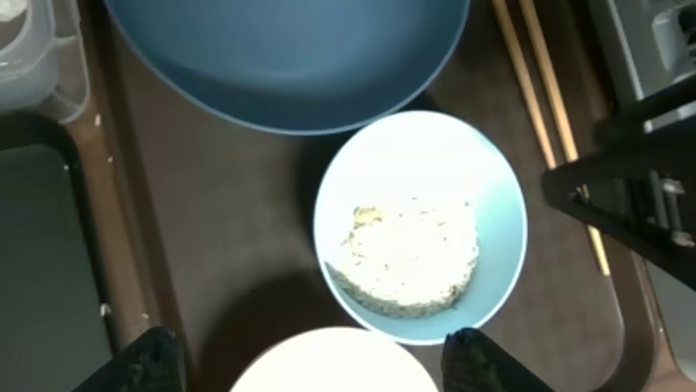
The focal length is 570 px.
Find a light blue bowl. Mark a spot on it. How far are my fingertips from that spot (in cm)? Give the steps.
Where the fingertips would meet: pixel (306, 358), depth ≈ 9.5 cm
Light blue bowl: pixel (420, 156), depth ≈ 32.7 cm
Forward = object depth - fingertip depth = 32.7 - 9.5 = 23.2 cm
Right of the fingertips ≈ 6.4 cm
Down from the fingertips ≈ -3.5 cm
Total distance = sqrt(forward^2 + right^2 + down^2) = sqrt(23.2^2 + 6.4^2 + (-3.5)^2) = 24.3 cm
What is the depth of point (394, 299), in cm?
31.4
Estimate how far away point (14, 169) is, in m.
0.287
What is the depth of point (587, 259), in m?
0.366
